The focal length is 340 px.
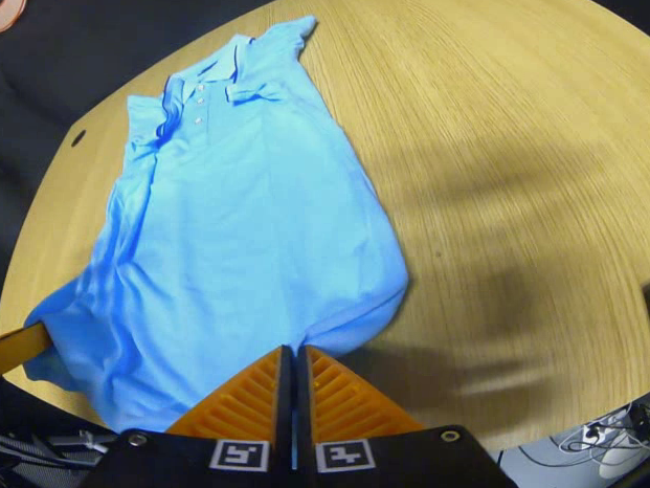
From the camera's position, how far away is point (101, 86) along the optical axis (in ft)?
1.937

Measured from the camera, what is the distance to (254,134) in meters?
0.287

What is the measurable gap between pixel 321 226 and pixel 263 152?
0.106m

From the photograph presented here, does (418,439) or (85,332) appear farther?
(85,332)

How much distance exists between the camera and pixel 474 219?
0.181 metres

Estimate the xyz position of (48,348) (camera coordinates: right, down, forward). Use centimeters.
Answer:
(-23.9, 11.7, 21.2)

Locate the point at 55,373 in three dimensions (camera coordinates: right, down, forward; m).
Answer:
(-0.225, 0.139, 0.202)

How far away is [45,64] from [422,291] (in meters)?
0.891

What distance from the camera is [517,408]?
0.128m

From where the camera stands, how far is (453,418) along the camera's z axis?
0.139m

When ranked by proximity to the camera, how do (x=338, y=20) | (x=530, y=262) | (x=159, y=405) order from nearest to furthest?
(x=530, y=262) < (x=159, y=405) < (x=338, y=20)

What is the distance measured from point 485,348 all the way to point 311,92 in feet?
0.884

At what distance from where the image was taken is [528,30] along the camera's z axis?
0.216 metres

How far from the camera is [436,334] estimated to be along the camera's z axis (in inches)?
6.42

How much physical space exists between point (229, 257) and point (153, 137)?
218mm

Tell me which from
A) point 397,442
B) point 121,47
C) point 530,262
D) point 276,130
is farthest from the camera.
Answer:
point 121,47

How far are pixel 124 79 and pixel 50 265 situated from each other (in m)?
0.532

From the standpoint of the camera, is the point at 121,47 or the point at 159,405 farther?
the point at 121,47

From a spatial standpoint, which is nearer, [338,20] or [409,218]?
[409,218]

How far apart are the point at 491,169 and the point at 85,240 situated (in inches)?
16.98

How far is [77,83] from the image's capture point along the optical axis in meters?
0.554

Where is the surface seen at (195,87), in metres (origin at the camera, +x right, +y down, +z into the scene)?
(-0.176, -0.242, 0.391)

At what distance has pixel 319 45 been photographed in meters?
0.329
